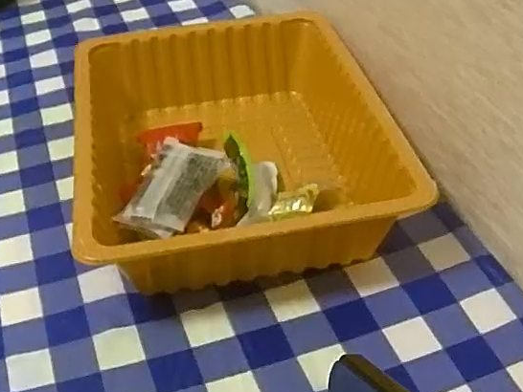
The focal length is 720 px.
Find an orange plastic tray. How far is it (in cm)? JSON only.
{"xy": [284, 83], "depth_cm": 61.6}
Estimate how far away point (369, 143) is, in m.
0.472
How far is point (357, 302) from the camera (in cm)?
42.7
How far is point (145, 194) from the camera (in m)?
0.464
